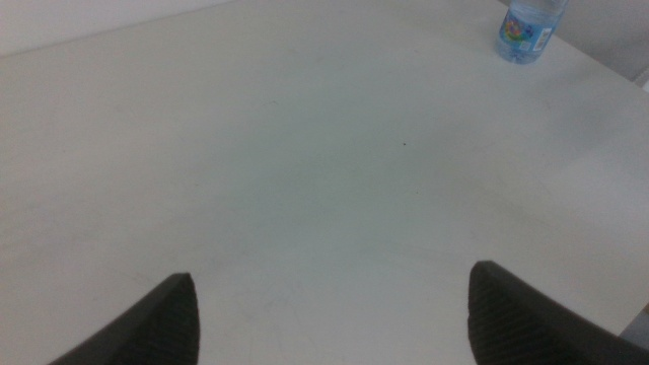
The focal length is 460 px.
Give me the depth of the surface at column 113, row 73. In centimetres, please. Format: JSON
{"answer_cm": 55.7}
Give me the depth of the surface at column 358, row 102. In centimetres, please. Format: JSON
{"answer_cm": 55.7}
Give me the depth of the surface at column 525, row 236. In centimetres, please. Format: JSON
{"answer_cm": 44.3}
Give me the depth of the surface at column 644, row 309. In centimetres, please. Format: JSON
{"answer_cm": 40.8}
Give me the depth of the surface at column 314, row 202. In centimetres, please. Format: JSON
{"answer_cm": 44.9}
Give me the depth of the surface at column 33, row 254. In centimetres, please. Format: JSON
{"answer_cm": 38.2}
